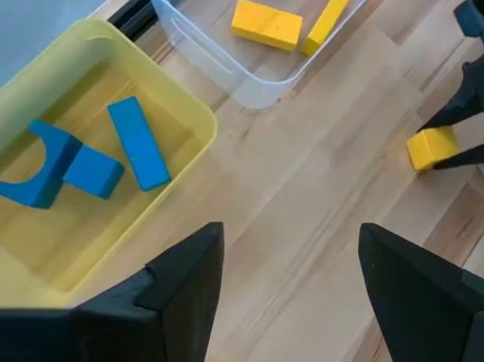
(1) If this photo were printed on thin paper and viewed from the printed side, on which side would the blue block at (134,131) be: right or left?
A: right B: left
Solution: B
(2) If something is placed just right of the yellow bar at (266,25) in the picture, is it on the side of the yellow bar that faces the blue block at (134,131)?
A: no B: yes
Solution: A
